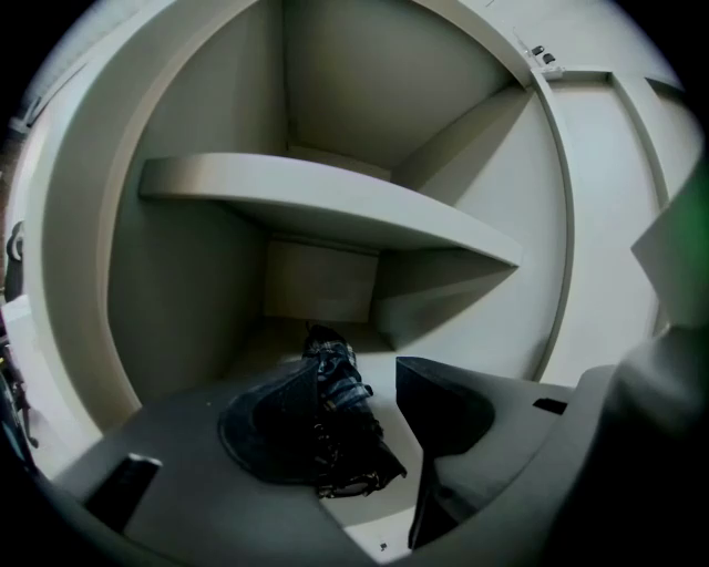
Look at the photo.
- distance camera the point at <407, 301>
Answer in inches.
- Depth: 11.9 inches.
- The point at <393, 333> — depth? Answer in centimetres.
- Close to 33.1 centimetres.
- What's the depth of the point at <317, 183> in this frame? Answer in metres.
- Around 0.065 metres.
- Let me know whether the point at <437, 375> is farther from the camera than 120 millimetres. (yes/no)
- no
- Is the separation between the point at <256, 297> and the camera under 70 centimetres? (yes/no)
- yes
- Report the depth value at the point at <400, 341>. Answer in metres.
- 0.307 metres from the camera.
